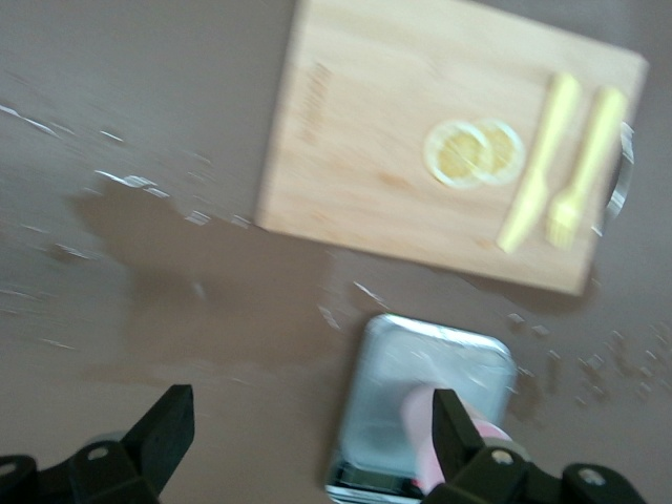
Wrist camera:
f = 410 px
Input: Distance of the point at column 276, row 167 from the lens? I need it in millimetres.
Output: Somewhere near 370 mm.
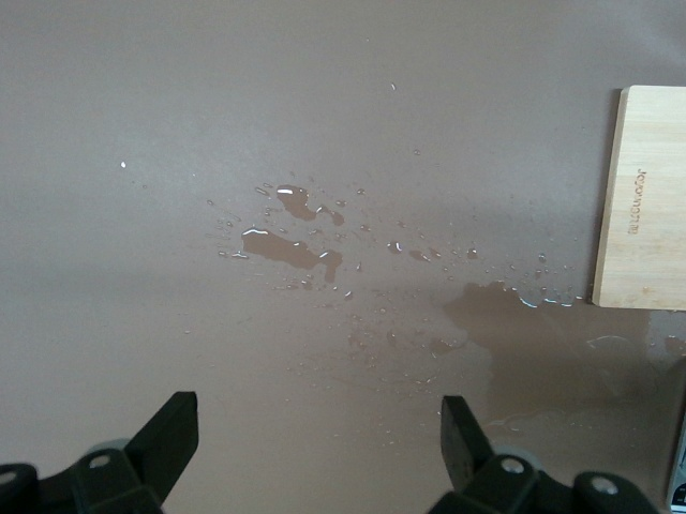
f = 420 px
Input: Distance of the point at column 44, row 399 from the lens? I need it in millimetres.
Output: Somewhere near 516 mm.
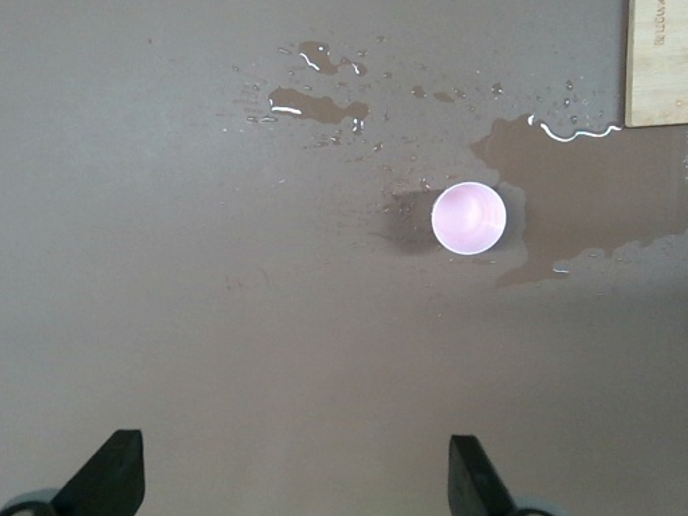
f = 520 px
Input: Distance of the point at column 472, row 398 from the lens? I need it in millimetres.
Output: Somewhere near 674 mm.
